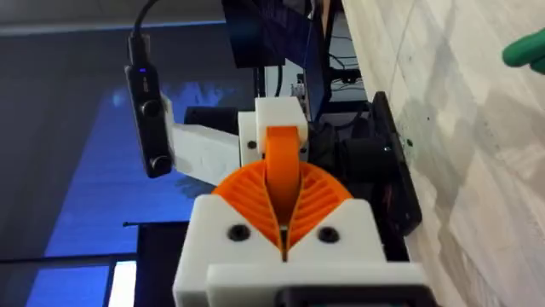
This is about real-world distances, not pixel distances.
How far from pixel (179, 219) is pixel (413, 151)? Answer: about 84.1 in
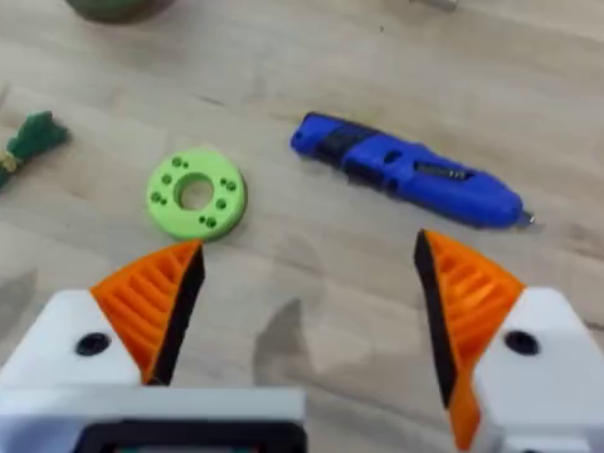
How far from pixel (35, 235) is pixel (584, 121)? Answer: about 21.2 in
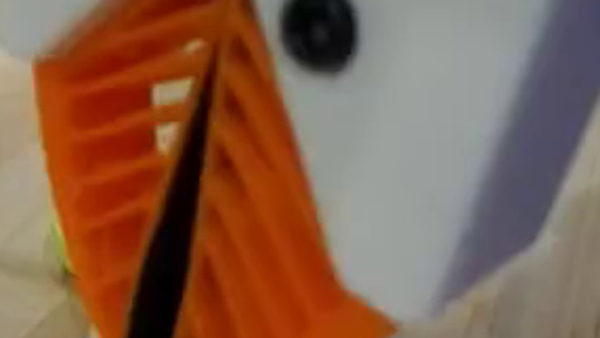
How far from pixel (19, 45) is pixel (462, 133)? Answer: about 3.5 in
